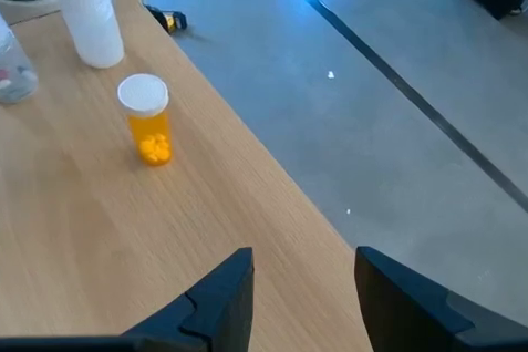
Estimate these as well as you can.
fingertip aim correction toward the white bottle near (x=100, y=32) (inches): left by 5.3; up by 3.1
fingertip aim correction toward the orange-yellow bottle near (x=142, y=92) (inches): left by 3.3; up by 1.7
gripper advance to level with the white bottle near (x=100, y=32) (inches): 7.0
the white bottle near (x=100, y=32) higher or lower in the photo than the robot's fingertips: higher
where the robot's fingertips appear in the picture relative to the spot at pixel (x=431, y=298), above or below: above
